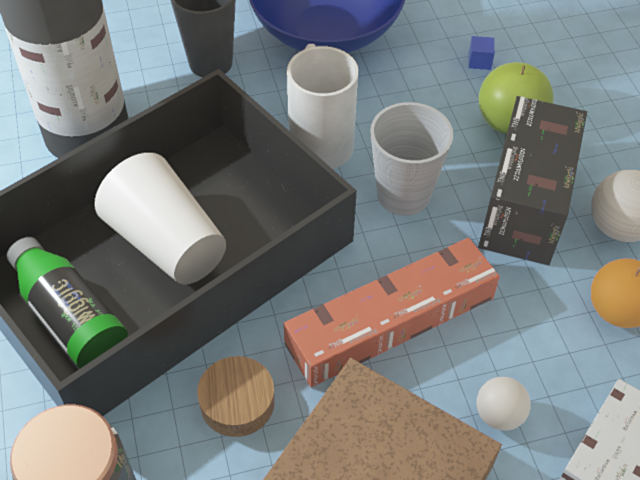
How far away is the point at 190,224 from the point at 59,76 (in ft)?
0.61

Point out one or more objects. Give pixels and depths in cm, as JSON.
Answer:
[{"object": "ball", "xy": [503, 403], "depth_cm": 72.1}, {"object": "cube", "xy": [481, 52], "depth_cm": 98.4}]

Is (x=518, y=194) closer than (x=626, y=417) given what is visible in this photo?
No

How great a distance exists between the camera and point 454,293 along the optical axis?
2.576 feet

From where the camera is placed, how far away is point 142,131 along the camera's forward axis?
0.87 m

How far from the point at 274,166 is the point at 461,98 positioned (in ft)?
0.73

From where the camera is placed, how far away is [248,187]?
89.7cm

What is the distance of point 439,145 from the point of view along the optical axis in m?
0.85

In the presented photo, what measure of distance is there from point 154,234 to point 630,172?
1.409ft

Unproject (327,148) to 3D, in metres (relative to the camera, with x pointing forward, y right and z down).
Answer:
(0.890, 0.007, -0.089)

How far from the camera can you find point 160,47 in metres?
1.02

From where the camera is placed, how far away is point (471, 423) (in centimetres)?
75.5

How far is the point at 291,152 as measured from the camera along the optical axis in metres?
0.85

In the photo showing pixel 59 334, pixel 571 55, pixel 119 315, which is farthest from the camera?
pixel 571 55

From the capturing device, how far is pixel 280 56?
1.01m

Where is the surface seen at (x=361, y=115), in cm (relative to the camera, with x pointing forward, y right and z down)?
(96.0, 4.3, -13.0)

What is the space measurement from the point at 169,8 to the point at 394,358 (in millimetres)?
514

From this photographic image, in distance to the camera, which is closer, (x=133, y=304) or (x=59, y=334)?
(x=59, y=334)
